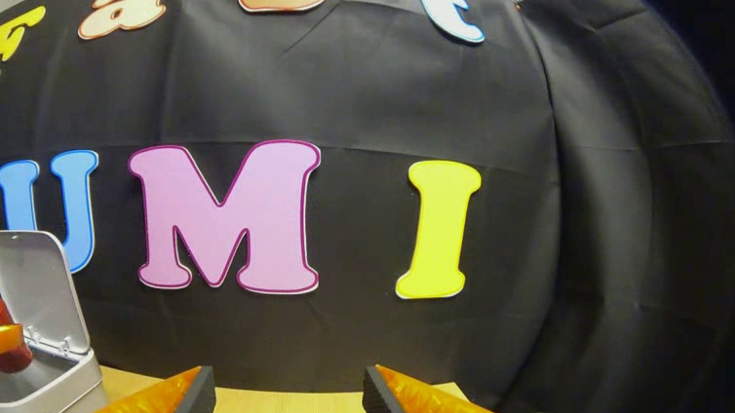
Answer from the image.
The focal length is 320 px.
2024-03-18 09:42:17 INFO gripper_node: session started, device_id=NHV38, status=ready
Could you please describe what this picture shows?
A gripper's two orange-tipped jaws face a black fabric backdrop decorated with colourful cut-out letters, with an open light-grey lidded container at the left.
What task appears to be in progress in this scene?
Possibly handling items near an open container
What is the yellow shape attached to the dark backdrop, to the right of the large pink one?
A cut-out letter I
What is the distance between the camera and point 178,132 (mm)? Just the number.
470
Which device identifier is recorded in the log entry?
The recorded device identifier is NHV38.
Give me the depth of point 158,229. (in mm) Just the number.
465
